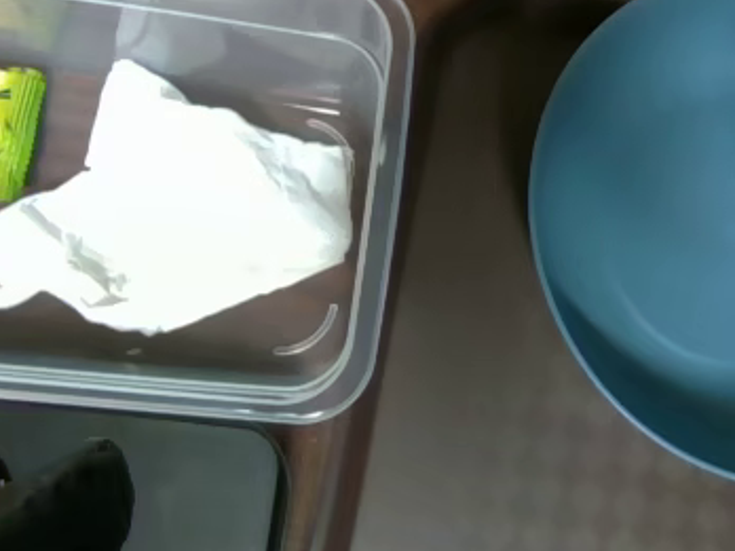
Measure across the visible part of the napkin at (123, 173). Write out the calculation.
True size: about 10.3 cm
Opposite edges: (103, 326), (138, 65)
Size in pixels = sqrt((138 - 103)^2 + (326 - 65)^2) = 263 px
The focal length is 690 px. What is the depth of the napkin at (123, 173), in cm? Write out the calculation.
Distance from the camera = focal length * true size / size in pixels = 690 * 10.3 / 263 = 27.0 cm
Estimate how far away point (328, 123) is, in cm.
29.2
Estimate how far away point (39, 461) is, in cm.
25.9
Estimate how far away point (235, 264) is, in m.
0.264
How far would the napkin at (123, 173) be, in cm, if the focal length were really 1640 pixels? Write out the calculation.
Distance from the camera = focal length * true size / size in pixels = 1640 * 10.3 / 263 = 64.2 cm
